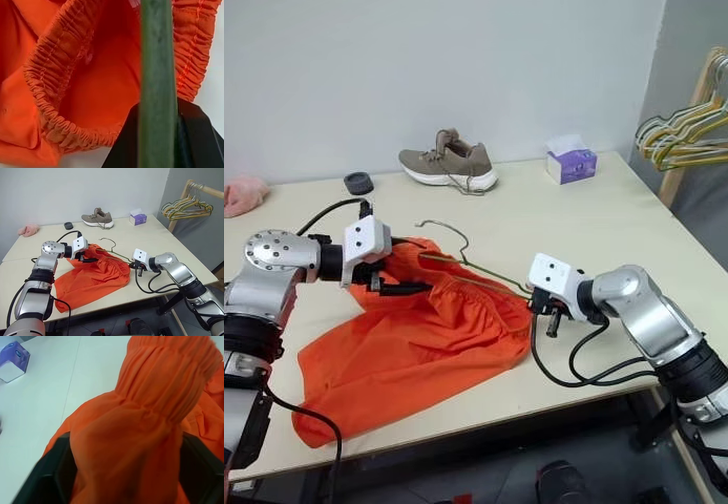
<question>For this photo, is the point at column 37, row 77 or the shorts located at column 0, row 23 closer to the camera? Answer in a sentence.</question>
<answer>Of the point at column 37, row 77 and the shorts located at column 0, row 23, the lower depth value goes to the point at column 37, row 77.</answer>
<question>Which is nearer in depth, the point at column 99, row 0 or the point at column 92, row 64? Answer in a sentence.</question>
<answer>Comparing the point at column 99, row 0 and the point at column 92, row 64, the smaller distance from the camera belongs to the point at column 99, row 0.</answer>
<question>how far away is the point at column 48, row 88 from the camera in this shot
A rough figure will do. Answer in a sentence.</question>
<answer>In this image, the depth of the point at column 48, row 88 is roughly 12cm.</answer>
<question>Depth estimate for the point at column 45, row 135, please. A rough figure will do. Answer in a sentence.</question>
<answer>Judging by eye, the point at column 45, row 135 is 11cm from the camera.</answer>
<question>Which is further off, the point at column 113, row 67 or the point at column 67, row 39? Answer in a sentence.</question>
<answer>Out of the point at column 113, row 67 and the point at column 67, row 39, the one further from the camera is the point at column 113, row 67.</answer>
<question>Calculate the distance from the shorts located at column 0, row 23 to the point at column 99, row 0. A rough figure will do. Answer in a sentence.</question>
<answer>From the shorts located at column 0, row 23 to the point at column 99, row 0 it is 6cm.</answer>
